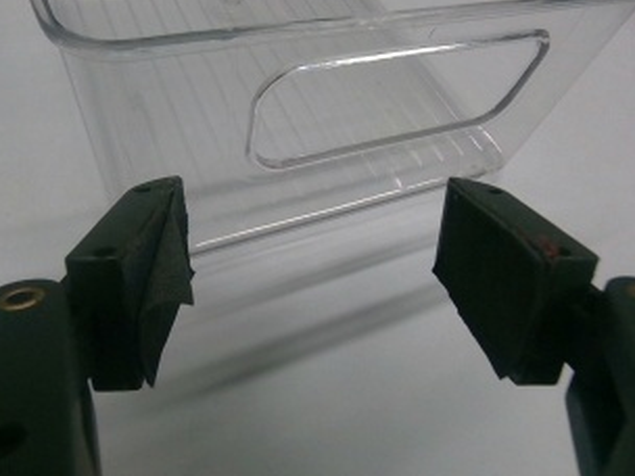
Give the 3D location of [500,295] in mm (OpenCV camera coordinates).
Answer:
(35, 11, 88)

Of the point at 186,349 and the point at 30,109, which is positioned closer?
the point at 186,349

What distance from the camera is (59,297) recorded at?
7.1 centimetres

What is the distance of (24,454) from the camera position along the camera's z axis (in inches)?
1.87

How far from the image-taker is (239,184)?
161mm

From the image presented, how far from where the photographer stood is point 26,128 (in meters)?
0.158

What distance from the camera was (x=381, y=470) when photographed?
126 millimetres

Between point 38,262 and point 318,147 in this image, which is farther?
point 318,147

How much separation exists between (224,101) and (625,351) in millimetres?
90

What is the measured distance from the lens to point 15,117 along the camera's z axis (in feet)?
0.522

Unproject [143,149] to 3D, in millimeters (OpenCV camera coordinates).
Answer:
(-41, -21, 105)

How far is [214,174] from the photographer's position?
0.446 feet

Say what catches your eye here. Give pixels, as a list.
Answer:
- clear plastic bin (320, 105)

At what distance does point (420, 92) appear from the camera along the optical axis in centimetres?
21.0

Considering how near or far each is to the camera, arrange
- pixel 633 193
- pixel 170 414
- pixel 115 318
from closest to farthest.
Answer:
pixel 115 318 < pixel 170 414 < pixel 633 193

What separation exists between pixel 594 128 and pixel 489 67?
0.057 m

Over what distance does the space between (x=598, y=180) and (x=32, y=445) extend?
0.740ft

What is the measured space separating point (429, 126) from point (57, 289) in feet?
0.544
